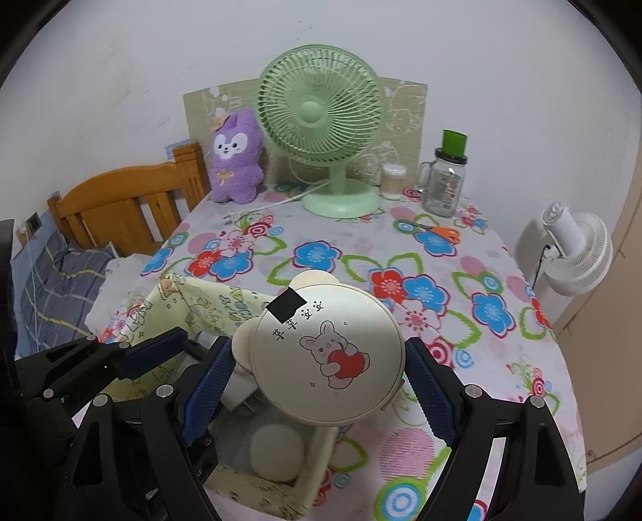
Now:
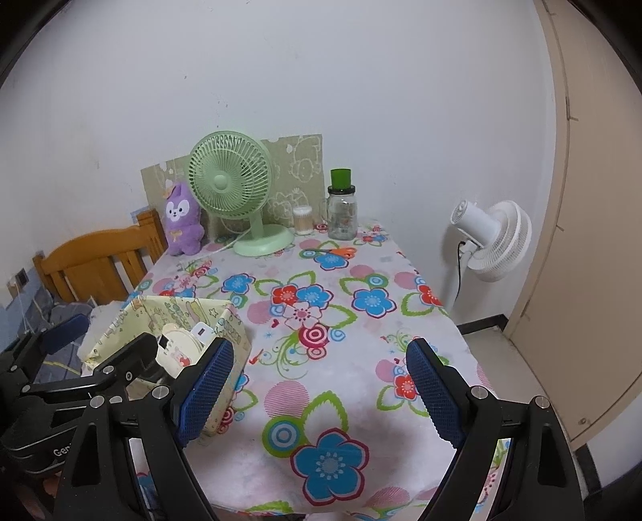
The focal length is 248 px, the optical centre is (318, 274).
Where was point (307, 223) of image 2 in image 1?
[398, 185]
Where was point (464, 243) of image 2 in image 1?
[549, 247]
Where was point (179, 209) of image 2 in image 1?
[232, 145]
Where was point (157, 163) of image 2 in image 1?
[207, 88]
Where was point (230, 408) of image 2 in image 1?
[328, 467]
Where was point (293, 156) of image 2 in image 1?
[390, 102]
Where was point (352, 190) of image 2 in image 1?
[463, 161]
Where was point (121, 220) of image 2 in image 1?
[153, 155]
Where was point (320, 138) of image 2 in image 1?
[425, 89]
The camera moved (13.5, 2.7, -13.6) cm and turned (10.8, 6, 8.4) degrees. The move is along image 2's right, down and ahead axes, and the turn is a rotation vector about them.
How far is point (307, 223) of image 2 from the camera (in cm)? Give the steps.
Match in image 1: (398, 185)
Lens distortion: too large to triangulate
Depth by eye ≈ 70.4 cm
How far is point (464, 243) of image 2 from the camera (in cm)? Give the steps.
Match in image 1: (549, 247)
Lens distortion: too large to triangulate
Depth by eye ≈ 70.4 cm
